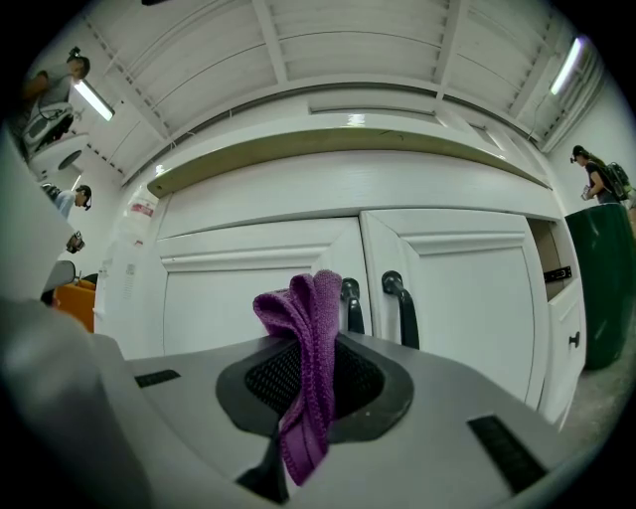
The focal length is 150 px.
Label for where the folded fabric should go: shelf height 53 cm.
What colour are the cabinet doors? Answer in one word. White
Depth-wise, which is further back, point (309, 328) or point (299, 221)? point (299, 221)
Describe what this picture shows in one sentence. A fisheye view from a gripper shows a folded fabric item held up in front of closed cabinet doors with dark handles, with a few people in the background of the room.
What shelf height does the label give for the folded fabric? The label gives a shelf height of 53 cm.
